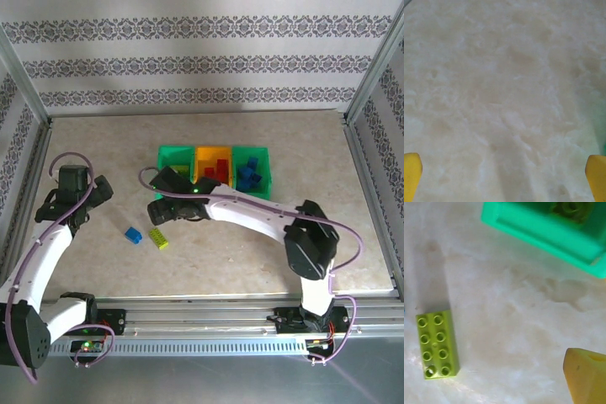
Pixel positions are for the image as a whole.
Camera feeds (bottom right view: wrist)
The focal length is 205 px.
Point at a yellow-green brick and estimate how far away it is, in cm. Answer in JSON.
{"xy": [438, 344], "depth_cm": 19.8}
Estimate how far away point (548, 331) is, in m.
0.201
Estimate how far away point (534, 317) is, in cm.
20.4
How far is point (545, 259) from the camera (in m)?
0.206
